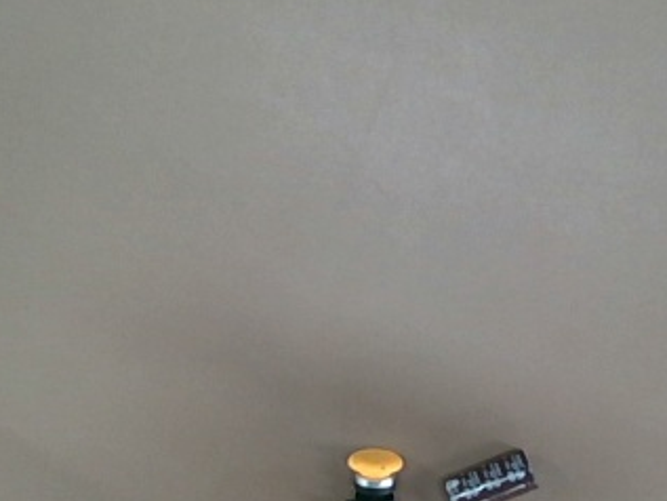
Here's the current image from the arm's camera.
Query: From the surface at column 154, row 41, how far is the surface at column 209, row 449 in cm? Format: JSON
Result: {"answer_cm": 29.6}
Query: Point to a dark cylinder, then give the depth in cm. Format: JSON
Result: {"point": [487, 485], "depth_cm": 55.8}
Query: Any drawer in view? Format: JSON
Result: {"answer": false}
